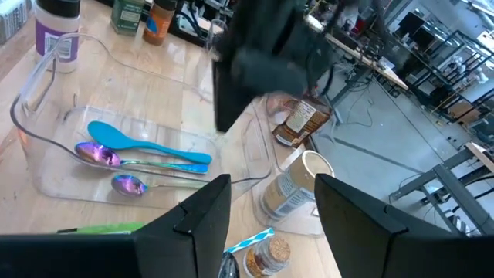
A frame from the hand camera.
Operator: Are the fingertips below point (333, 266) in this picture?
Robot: No.
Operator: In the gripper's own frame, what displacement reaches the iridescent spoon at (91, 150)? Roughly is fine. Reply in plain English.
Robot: The fingertips will meet the iridescent spoon at (91, 150) after a gripper-frame move of 205 mm to the left, 64 mm down and 185 mm forward.
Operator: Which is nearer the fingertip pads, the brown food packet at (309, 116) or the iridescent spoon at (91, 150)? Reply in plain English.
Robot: Looks like the iridescent spoon.
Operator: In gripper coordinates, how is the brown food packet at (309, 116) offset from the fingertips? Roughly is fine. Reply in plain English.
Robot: In the end effector's own frame, reaching the brown food packet at (309, 116) takes a move of 114 mm to the right, 75 mm down and 393 mm forward.
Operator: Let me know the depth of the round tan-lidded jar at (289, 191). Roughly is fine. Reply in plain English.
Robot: 358 mm, roughly.
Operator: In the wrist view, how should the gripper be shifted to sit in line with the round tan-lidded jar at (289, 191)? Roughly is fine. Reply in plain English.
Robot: Approximately 48 mm to the right and 140 mm down.
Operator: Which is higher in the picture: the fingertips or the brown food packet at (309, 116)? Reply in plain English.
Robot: In the picture, the brown food packet at (309, 116) appears higher than the fingertips.
